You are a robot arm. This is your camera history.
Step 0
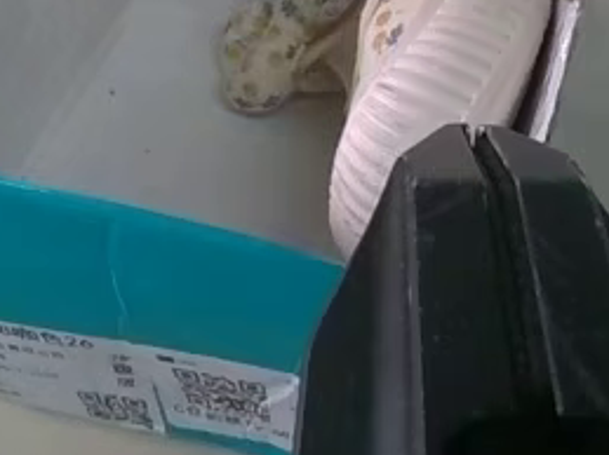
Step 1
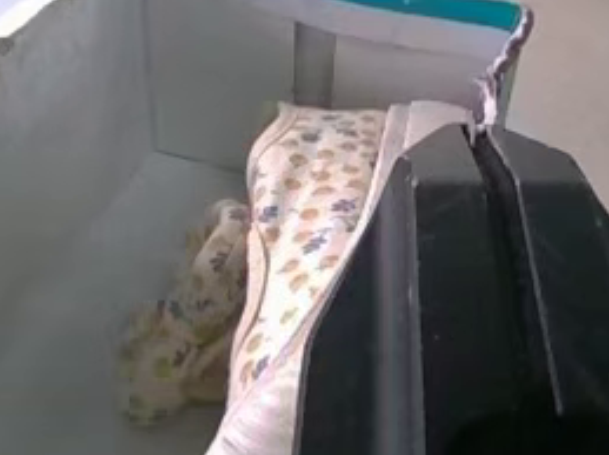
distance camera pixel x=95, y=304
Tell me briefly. The depth is 0.283 m.
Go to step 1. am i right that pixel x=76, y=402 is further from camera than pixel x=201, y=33 No
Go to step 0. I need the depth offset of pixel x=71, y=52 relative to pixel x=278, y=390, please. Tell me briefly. It's 0.078 m deeper.
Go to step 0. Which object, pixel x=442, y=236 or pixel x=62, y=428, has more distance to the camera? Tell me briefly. Farther: pixel x=62, y=428
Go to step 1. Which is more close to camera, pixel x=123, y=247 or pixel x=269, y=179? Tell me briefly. Pixel x=269, y=179 sits closer.
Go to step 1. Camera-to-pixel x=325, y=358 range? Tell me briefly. 0.067 m or so.
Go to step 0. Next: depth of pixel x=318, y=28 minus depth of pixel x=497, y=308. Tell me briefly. Just about 0.190 m.
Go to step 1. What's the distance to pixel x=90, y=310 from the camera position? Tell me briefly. Around 0.282 m.
